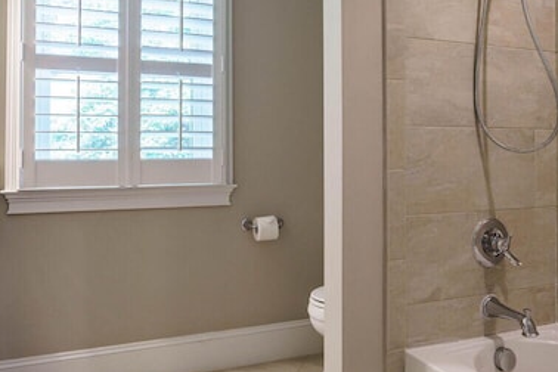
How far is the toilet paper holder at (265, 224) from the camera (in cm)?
269.1
